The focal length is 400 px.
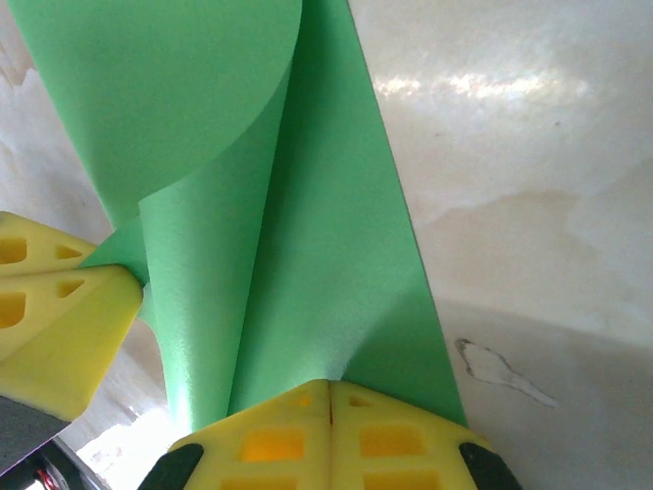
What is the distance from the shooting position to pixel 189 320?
0.285 feet

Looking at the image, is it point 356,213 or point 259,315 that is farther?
point 259,315

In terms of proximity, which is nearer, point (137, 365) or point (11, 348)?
point (11, 348)

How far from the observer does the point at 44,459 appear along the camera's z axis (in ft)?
1.197

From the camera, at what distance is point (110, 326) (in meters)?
0.103

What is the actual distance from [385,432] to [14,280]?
9.0 cm

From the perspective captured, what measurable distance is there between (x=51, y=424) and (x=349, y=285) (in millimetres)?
85

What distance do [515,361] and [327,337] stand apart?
0.036 m

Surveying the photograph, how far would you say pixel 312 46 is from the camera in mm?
62

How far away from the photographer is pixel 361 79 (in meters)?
0.060

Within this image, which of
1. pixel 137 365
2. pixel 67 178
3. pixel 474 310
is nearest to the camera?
pixel 474 310

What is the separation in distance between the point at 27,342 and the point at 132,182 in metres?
0.046

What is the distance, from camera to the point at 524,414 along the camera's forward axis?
6.5 cm

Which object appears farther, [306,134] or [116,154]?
[116,154]

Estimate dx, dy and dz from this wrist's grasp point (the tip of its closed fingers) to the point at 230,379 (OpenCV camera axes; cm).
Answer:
(-2.6, -0.1, 1.4)

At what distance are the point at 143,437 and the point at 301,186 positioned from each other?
0.180 metres

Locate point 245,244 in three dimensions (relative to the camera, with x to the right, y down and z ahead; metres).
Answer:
(-0.016, -0.001, 0.079)

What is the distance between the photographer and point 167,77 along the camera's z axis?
0.084 meters

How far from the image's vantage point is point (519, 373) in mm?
63

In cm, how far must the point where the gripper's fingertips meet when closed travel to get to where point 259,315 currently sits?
2.6

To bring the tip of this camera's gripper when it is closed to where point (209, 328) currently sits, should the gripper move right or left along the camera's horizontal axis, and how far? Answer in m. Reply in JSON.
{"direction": "left", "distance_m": 0.027}

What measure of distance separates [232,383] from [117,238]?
1.92 inches

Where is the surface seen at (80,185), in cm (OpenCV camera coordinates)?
(-8.2, -2.1, 13.2)

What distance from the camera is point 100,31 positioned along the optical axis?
0.092 m

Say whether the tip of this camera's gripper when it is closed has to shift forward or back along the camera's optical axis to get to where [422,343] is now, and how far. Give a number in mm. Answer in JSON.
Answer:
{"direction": "back", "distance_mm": 21}

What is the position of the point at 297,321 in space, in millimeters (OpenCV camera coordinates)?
(-6, 16, 87)

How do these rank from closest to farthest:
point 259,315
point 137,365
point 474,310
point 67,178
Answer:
point 474,310, point 259,315, point 67,178, point 137,365
